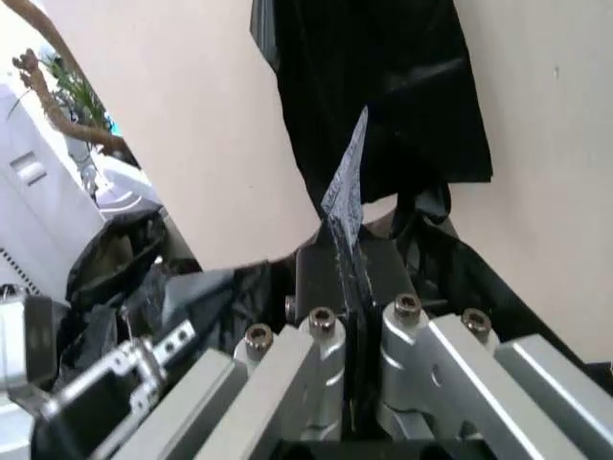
Relative to the camera, is point (340, 68) farther off than point (168, 69)?
Answer: no
Relative to the camera, is point (526, 176) farther off than point (65, 200)?
Answer: no
Relative to the camera, is point (351, 85) farther off than point (31, 276)?
Answer: no
Tell me the distance from the viewpoint to point (290, 84). [meters] Digits only.
Answer: 0.403
Between point (526, 176) and point (168, 69), how far is it in meters? Digits only.
Answer: 0.600
Find the real distance, not the image one, between point (290, 84) and point (31, 276). [meters] Digits only.
Answer: 1.036
